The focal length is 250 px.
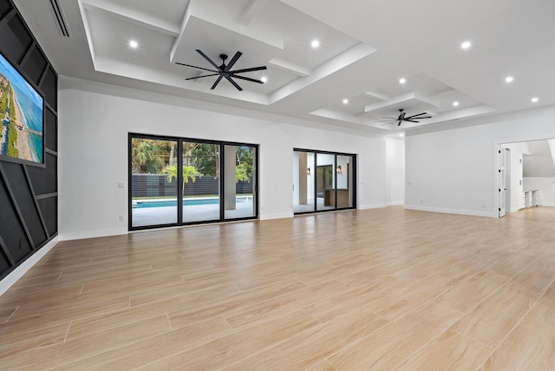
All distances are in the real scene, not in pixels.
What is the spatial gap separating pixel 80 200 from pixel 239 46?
14.1 ft

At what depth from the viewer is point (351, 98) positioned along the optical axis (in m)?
6.74

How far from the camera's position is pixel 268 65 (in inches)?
189

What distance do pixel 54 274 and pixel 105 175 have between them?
2.62 metres

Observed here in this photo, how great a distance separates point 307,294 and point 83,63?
16.8 feet

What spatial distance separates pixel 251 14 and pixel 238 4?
214 millimetres

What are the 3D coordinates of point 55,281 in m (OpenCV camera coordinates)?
(-2.57, 1.11, 2.85)

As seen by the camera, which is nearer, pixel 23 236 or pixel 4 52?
pixel 4 52

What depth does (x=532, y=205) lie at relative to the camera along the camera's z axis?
35.4ft

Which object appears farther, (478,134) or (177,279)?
(478,134)

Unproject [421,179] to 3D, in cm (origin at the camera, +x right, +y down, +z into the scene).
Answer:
(552, -23, 963)

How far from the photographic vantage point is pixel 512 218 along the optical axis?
7600 millimetres

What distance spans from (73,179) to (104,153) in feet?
2.45

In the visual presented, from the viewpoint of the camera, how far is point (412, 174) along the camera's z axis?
390 inches

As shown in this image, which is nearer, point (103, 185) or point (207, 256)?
point (207, 256)

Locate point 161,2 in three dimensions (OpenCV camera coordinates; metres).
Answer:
(-1.52, -2.39, 3.20)

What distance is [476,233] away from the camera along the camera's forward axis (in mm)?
5442

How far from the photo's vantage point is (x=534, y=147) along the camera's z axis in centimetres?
1003

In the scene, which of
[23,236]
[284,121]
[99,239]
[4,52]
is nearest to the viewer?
[4,52]

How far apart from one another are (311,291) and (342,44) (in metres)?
3.90

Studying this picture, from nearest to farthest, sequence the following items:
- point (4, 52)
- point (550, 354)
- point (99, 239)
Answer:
point (550, 354) → point (4, 52) → point (99, 239)

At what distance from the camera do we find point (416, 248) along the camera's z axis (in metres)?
4.26

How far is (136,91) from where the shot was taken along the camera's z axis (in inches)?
215
